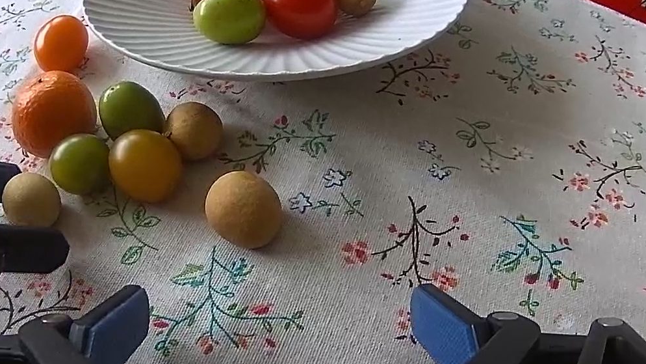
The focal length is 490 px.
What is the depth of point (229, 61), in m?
0.20
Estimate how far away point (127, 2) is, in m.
0.24
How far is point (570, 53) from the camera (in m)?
0.26
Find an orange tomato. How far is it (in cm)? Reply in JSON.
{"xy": [61, 43], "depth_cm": 23.7}
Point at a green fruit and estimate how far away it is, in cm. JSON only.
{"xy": [126, 105], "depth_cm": 18.9}
